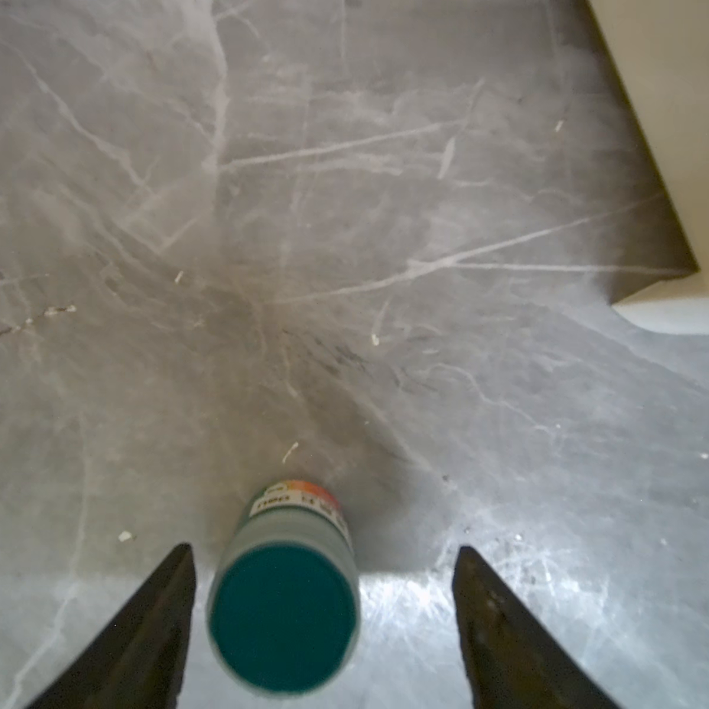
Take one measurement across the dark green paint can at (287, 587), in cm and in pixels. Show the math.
True size ≈ 3.3 cm
Opposite edges: (211, 587), (358, 587)
Size in the image = 358 - 211 = 147 px
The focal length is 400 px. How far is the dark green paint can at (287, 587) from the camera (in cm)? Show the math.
Distance = focal length * true size / size in the image = 400 * 3.3 / 147 = 9.0 cm
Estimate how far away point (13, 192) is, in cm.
11.5
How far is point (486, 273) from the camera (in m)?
0.115
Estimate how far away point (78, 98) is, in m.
0.114
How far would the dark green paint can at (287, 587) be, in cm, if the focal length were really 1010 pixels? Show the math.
Distance = focal length * true size / size in the image = 1010 * 3.3 / 147 = 22.7 cm
